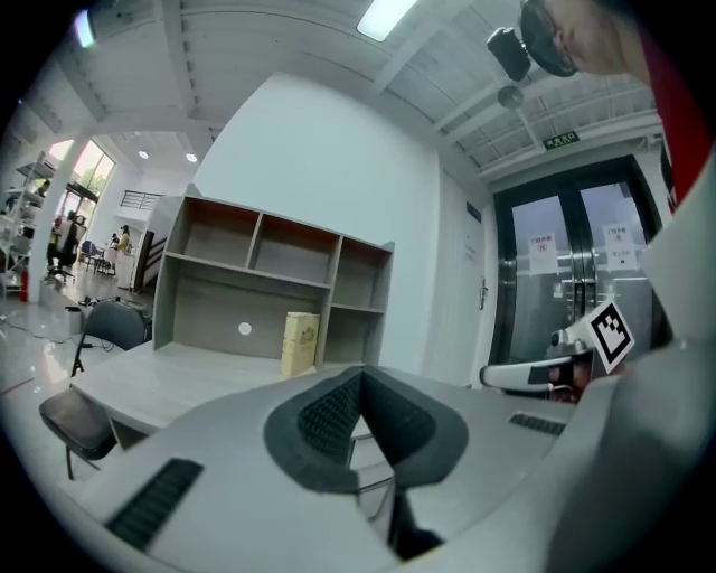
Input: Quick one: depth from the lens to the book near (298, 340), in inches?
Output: ~20.6 inches
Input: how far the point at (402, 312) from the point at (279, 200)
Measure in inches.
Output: ~33.0 inches
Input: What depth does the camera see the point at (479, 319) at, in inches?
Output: ~55.4 inches
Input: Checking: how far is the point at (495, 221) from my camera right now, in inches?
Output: ~64.1 inches
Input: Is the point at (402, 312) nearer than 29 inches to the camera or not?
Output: no
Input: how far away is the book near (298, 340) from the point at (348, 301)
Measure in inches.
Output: ~12.1 inches
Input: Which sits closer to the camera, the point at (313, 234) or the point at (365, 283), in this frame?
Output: the point at (313, 234)
